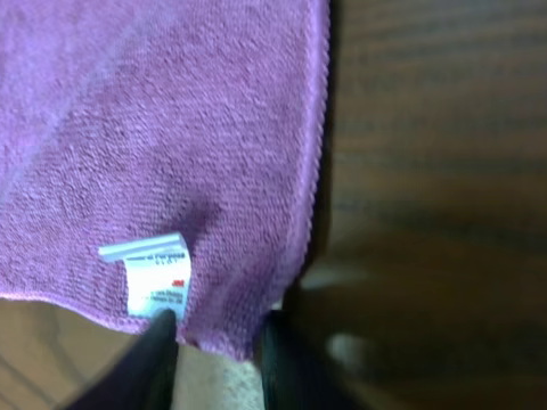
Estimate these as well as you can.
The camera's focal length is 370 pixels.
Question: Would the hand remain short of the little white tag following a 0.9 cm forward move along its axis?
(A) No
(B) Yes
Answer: (B)

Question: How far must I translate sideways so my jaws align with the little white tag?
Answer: Left: 1.9 cm

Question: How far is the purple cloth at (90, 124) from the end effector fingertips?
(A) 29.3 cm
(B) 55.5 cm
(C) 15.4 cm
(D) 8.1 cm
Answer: (D)

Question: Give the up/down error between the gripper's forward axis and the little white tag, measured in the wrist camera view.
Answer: Up: 1.1 cm

